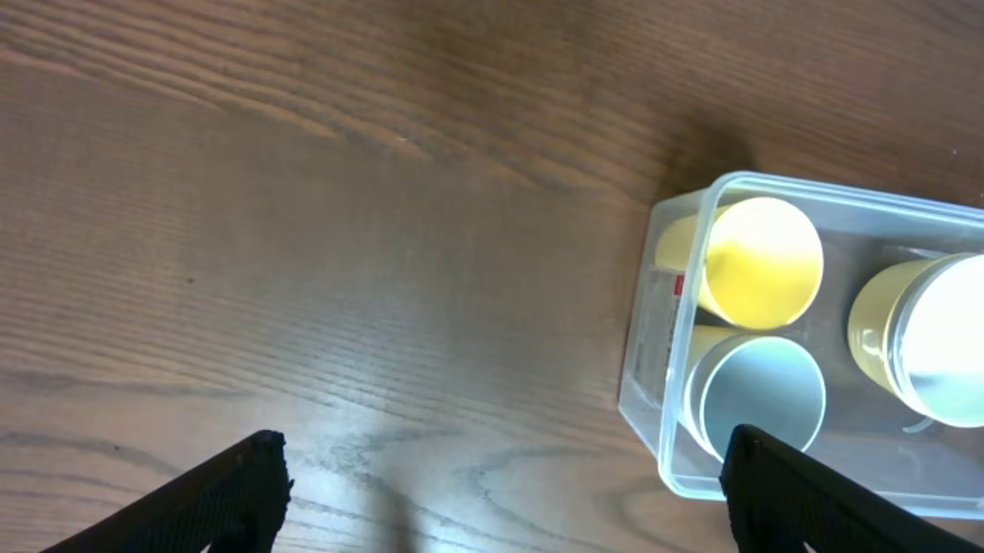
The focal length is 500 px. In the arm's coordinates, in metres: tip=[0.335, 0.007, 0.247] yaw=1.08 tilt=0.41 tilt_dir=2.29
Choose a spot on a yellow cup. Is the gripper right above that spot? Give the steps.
Yellow cup: pixel (763, 268)
Spot straight below the gripper: (436, 298)
Error right in the image: about 0.202 m
Error up in the image: about 0.026 m
Image right, in the arm's axes = (cos(yaw), sin(yaw)) = (cos(1.08), sin(1.08)) = (0.471, 0.882)
Image up, in the arm's axes = (-sin(yaw), cos(yaw)) = (-0.882, 0.471)
Move = error right * image right + error up * image up = 0.202 * (0.471, 0.882) + 0.026 * (-0.882, 0.471) = (0.072, 0.190) m
Goal = tip + move = (0.335, 0.007) + (0.072, 0.190) = (0.407, 0.197) m
Distance to move = sqrt(0.072^2 + 0.190^2) = 0.203 m
Lined up (within 0.02 m)? 0.203 >= 0.02, so no
